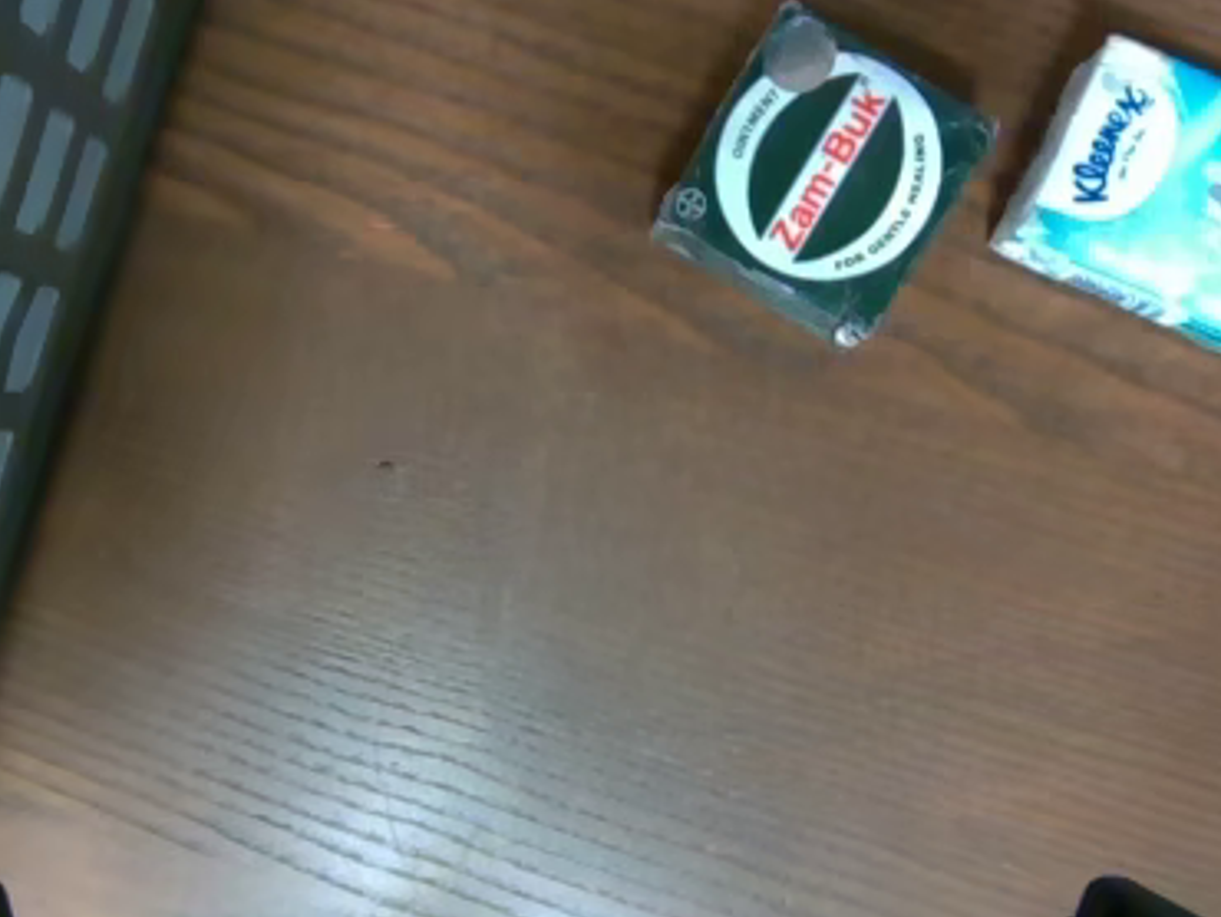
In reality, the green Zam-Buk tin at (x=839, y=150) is 6.0 centimetres wide.
